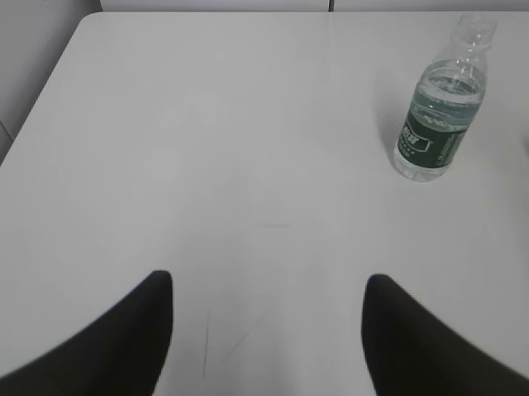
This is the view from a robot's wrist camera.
How wide does the bottle measure? No need to be exact. Write numbers in words. Six centimetres.
Measure the bottle for me, longest side. No need to be exact. Write numbers in words. Seventeen centimetres.
Distance of the bottle from the lens? No need to be exact. Write numbers in words. Thirty-seven centimetres.
